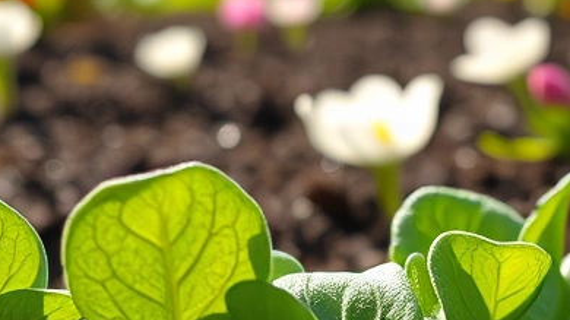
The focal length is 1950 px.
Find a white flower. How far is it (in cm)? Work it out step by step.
Location: (371, 120)
Edge pixels: (306, 130), (437, 111)
Span in the image = sqrt((437 - 306)**2 + (130 - 111)**2) = 132 px
Actual span ~ 3.8 cm
Distance = focal length * actual span / span in the image = 1950 * 3.8 / 132 = 56.1 cm
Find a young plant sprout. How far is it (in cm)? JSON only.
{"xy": [165, 306], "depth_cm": 38.1}
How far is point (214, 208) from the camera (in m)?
0.372
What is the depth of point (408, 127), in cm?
56.6
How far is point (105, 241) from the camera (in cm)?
37.2
